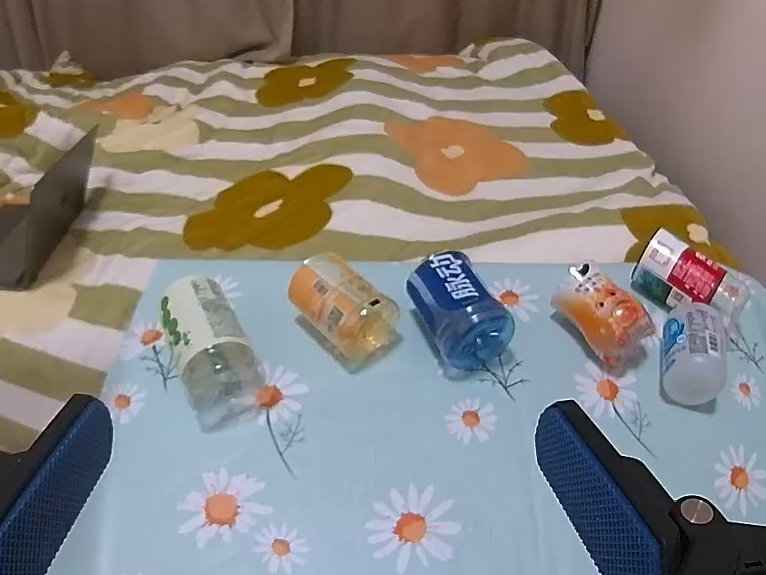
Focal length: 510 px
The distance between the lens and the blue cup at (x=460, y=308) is 382 millimeters.
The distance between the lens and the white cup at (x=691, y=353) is 329 millimeters.
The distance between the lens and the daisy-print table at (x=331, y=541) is 303 millimeters.
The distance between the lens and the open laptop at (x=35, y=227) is 733 millimeters.
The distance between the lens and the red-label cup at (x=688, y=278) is 400 millimeters.
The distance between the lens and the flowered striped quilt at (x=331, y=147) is 979 millimeters.
